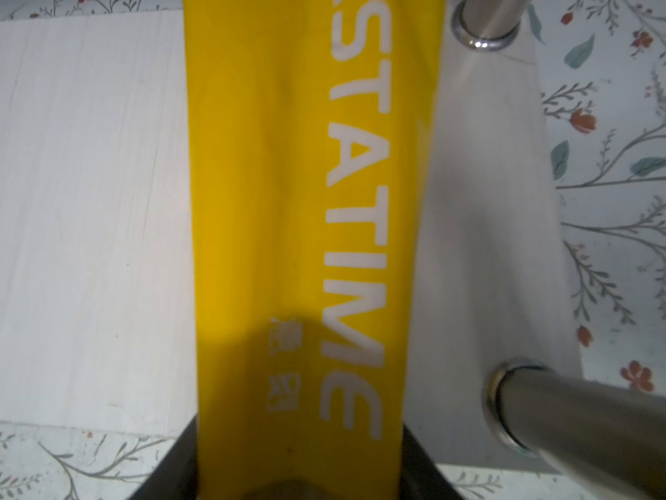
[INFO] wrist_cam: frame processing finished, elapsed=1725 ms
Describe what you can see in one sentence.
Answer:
A long yellow item with white lettering is in front of a pale flat panel with round metal tubes attached, and a floral-patterned surface lies behind.
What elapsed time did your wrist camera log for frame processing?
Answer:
The logged elapsed time was 1725 ms.
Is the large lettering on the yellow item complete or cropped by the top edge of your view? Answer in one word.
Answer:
Cropped
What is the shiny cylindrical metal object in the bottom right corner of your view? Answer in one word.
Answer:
Tube
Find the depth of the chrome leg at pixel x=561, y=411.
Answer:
8.9 cm.
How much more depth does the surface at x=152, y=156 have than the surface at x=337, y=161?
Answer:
5.2 cm.
